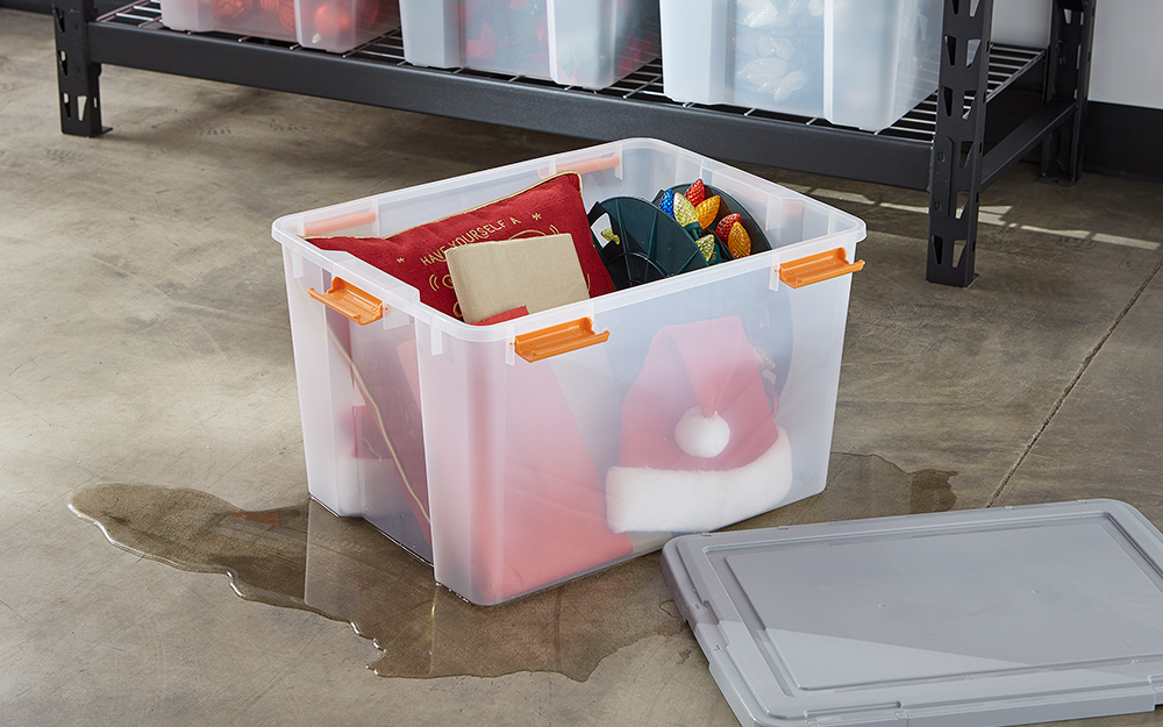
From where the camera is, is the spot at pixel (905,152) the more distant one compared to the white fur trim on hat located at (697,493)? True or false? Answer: true
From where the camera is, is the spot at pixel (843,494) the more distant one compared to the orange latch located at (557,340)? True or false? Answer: true
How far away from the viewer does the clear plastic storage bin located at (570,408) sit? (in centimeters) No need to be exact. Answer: It's 210 cm away.
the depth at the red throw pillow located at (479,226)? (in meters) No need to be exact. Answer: Close to 2.26 m.
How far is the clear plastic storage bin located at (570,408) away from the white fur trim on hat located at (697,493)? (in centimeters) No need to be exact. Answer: It comes to 22 cm.
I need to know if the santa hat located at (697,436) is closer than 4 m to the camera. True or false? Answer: true
